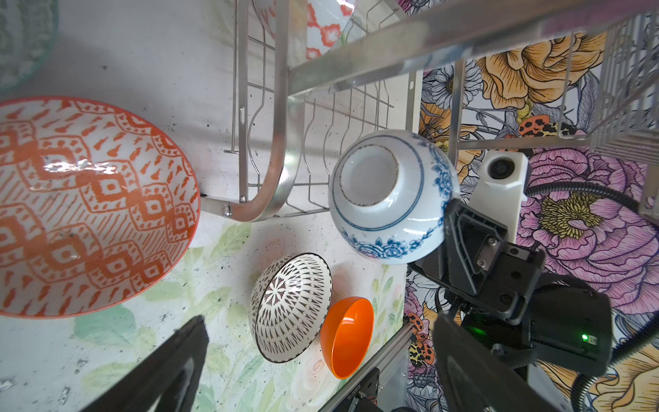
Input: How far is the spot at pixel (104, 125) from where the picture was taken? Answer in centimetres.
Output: 14.7 centimeters.
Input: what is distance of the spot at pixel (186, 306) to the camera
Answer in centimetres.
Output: 23.1 centimeters.
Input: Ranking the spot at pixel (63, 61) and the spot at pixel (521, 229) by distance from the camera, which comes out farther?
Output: The spot at pixel (521, 229).
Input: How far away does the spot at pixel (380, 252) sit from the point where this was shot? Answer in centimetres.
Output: 18.9 centimeters.
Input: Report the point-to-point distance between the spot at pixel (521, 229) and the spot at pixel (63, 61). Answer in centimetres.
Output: 76.3 centimeters.
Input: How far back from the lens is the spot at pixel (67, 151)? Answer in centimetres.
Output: 15.3 centimeters.
